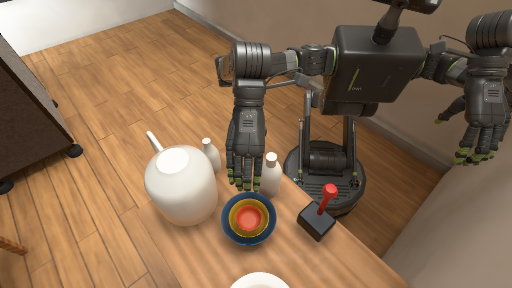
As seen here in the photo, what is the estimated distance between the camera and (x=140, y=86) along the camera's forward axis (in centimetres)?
250.1

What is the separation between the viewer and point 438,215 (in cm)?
104.0

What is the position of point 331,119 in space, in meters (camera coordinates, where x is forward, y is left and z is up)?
(2.198, -0.675, 0.219)

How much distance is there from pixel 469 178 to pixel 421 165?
0.894m

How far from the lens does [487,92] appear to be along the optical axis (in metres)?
0.466

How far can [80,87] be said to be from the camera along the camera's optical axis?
2.492 metres

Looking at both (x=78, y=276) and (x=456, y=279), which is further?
(x=78, y=276)

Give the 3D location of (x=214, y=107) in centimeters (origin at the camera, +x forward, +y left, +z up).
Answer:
(230.0, 38.8, 34.1)

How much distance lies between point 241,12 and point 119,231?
2390 millimetres

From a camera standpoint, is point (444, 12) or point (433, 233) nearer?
point (433, 233)

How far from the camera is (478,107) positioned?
46.7cm

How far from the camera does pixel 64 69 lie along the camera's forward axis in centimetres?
269.3

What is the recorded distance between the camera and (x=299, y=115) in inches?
87.82

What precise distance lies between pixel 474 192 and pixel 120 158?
211.0cm

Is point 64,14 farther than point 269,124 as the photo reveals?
Yes

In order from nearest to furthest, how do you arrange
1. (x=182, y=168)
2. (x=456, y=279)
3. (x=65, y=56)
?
(x=456, y=279) → (x=182, y=168) → (x=65, y=56)

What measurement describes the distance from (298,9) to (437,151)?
1580mm

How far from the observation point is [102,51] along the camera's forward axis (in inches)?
115.25

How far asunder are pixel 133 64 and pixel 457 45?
287.9 cm

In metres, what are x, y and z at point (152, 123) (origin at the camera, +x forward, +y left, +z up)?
(2.168, 0.913, 0.181)

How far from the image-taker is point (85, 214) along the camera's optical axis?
163.4cm

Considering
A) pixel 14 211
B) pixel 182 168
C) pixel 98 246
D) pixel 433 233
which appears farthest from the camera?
pixel 14 211

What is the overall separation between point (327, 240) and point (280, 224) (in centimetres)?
15.9
